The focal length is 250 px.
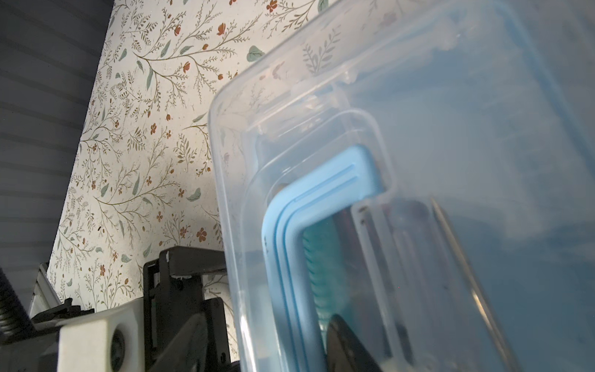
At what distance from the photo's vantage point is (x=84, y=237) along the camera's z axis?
43.4cm

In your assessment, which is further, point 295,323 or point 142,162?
point 142,162

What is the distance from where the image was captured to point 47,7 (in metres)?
0.448

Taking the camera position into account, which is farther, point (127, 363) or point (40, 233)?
point (40, 233)

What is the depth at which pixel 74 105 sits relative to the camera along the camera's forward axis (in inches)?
20.32

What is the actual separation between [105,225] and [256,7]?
16.27 inches

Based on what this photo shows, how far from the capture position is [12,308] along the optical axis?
4.14 inches

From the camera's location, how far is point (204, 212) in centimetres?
29.6

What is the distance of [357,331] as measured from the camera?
187 millimetres

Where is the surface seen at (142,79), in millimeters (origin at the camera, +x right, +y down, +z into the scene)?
(-273, -176, 405)

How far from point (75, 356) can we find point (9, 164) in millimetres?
631

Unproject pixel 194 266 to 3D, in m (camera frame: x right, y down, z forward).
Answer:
(-0.076, 0.055, 0.172)

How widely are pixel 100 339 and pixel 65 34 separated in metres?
0.679

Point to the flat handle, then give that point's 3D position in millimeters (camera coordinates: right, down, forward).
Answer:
(293,240), at (-3, 21, 102)

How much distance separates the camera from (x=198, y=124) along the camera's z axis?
32.1 centimetres

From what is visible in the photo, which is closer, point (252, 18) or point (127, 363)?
point (127, 363)

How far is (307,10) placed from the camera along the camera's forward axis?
0.866 feet

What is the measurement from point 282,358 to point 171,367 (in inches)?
1.78
